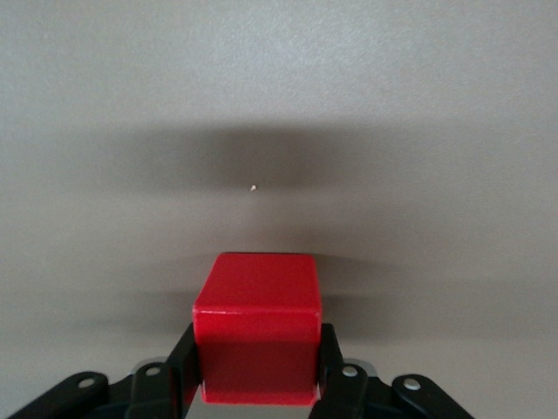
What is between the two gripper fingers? A red block is between the two gripper fingers.
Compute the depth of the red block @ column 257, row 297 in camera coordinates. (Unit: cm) 13.7
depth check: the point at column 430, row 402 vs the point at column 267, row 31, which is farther point at column 267, row 31
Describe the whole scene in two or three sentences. A black gripper reaches in from the bottom of the photo with a glossy red block between its fingers. Behind it is a plain grey surface with soft, dark shadows across it. There is a tiny pale speck on the surface, and little else in view.
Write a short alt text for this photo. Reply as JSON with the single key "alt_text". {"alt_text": "A red block between the black fingers of a gripper, in front of a plain grey surface."}
